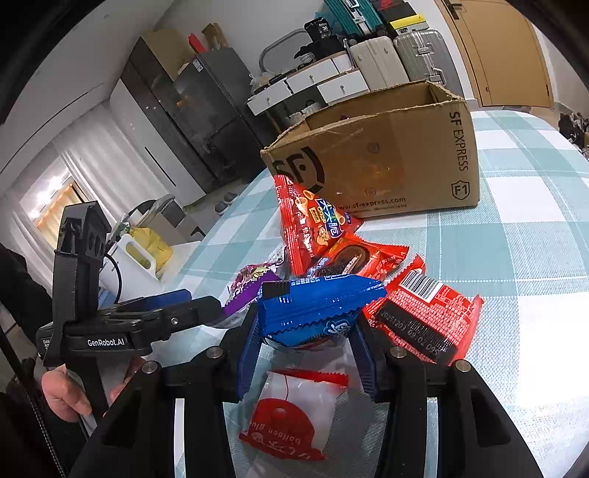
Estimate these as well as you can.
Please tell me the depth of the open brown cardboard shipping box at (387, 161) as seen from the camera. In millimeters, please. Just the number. 190
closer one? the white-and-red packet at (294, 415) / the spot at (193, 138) white-and-red packet at (294, 415)
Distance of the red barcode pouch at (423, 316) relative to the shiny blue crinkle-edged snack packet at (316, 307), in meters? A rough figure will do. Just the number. 0.07
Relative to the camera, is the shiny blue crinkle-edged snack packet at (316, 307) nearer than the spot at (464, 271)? yep
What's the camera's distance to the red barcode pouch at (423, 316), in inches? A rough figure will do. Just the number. 5
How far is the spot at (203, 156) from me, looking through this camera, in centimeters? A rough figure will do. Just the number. 261
